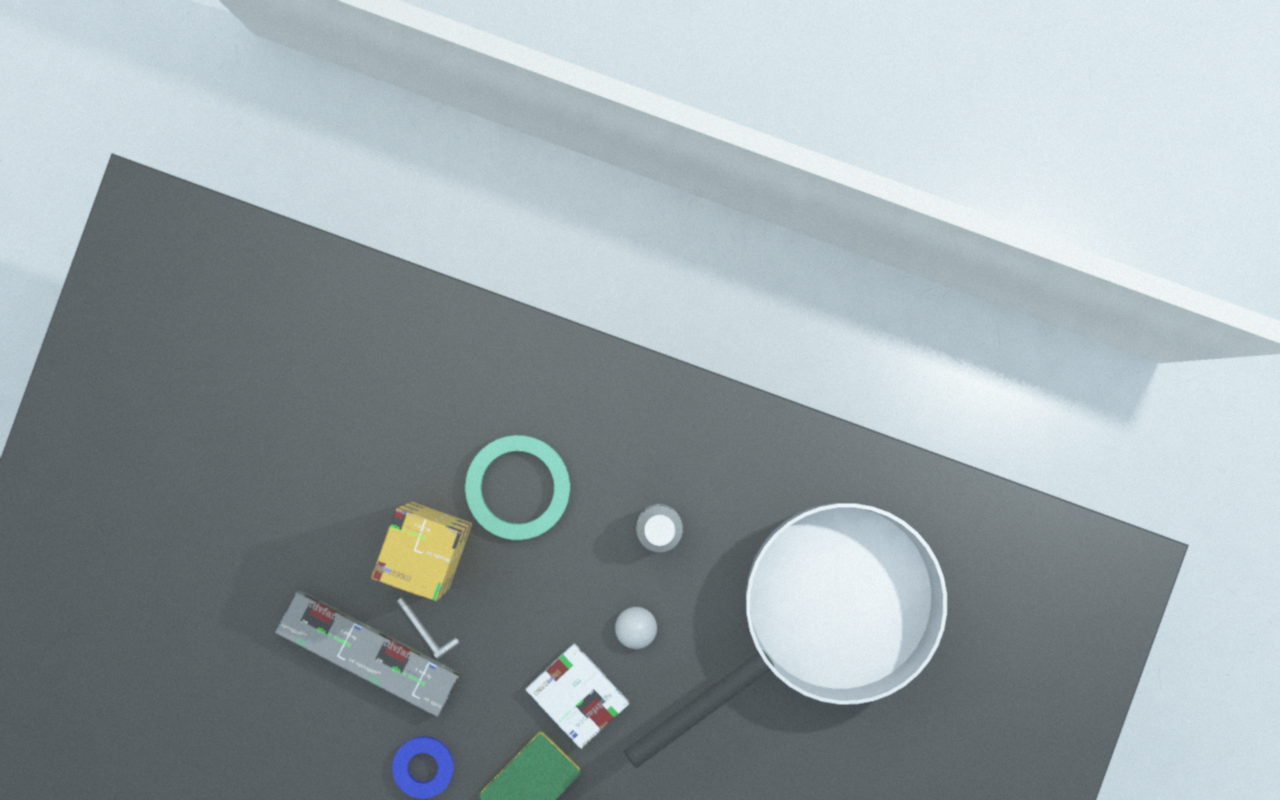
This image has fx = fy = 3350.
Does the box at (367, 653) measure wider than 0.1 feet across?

Yes

